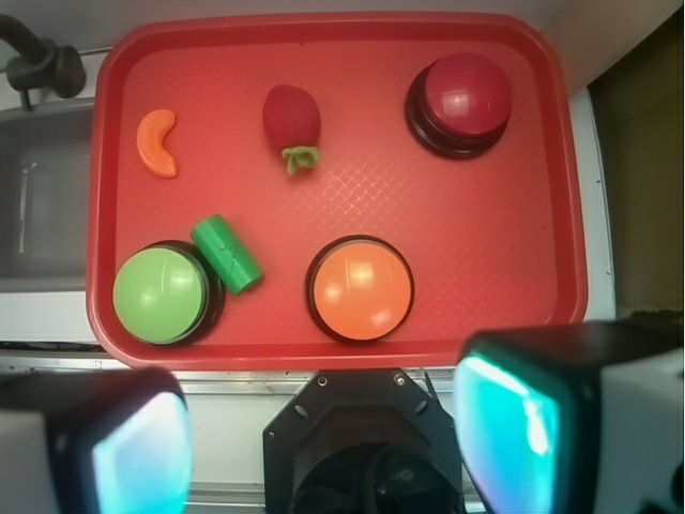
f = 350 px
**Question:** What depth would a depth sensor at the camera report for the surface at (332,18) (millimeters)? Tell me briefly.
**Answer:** Around 296 mm.

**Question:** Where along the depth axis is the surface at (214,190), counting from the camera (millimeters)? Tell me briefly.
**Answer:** About 296 mm from the camera.

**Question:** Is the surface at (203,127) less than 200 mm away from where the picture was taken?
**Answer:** No.

